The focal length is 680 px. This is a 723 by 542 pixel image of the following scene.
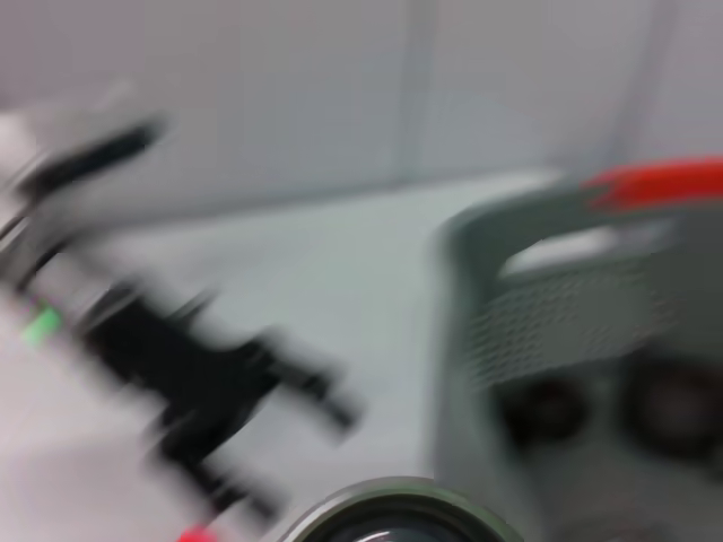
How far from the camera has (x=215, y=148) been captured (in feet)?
2.280

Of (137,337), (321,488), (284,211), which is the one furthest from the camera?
(284,211)

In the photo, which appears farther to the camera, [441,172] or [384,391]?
[441,172]

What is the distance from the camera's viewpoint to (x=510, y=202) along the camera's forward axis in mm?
398

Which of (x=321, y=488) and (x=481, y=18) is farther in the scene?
(x=481, y=18)

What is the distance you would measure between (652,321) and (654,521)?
0.140m

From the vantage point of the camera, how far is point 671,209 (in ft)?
1.449

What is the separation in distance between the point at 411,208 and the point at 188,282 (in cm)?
23.9

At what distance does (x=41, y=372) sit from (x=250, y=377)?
0.242 metres

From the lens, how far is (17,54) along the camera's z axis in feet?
2.001

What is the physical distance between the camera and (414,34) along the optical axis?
64.6 centimetres

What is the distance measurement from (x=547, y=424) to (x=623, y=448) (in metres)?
0.055

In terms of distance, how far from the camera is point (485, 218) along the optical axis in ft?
1.278

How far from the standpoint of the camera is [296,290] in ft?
2.059

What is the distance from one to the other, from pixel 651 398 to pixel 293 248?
0.345 metres

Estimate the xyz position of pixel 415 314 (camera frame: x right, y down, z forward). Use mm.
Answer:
(42, 36, 606)

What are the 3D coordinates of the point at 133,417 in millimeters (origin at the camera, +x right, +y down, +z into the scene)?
(-181, 111, 532)

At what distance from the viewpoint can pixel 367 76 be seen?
0.667 meters

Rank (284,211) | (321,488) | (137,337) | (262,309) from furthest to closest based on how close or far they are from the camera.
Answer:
(284,211), (262,309), (321,488), (137,337)

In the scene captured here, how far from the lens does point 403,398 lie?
1.776 ft

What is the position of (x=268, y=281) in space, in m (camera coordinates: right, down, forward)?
(-0.093, 0.008, 0.636)

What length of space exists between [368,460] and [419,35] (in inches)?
15.44

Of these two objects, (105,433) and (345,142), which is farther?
(345,142)
